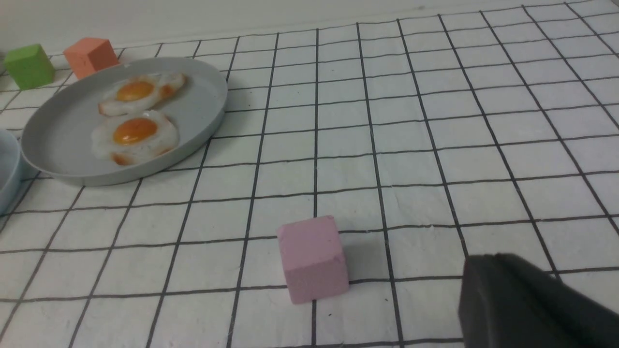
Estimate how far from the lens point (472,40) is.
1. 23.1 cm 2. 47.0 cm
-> 2.
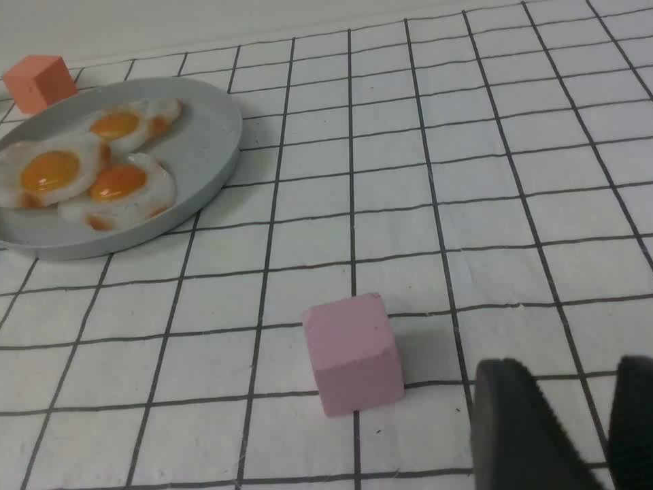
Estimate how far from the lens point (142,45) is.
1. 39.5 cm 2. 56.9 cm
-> 2.
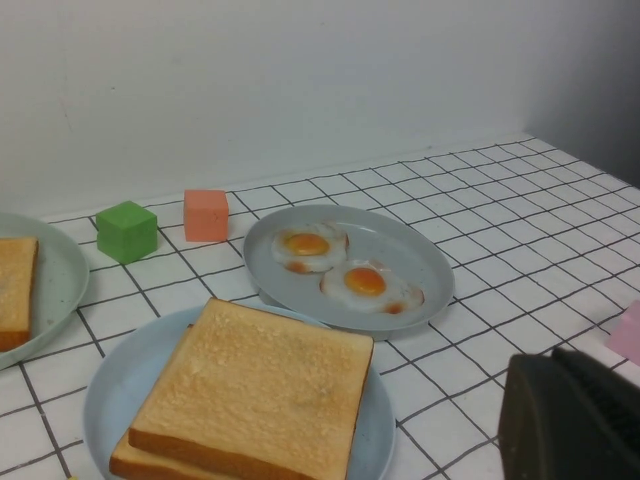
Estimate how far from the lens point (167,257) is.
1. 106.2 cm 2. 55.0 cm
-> 2.
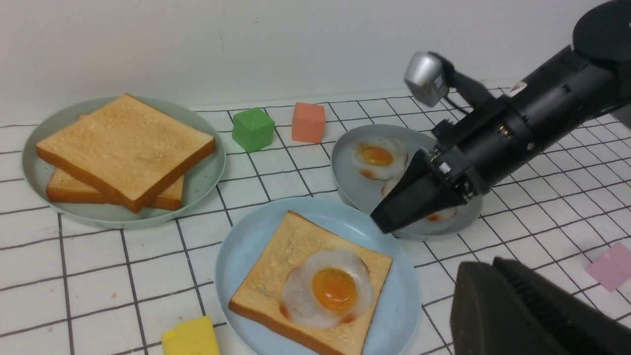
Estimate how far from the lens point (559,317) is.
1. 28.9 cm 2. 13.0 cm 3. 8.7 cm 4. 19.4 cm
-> 3.
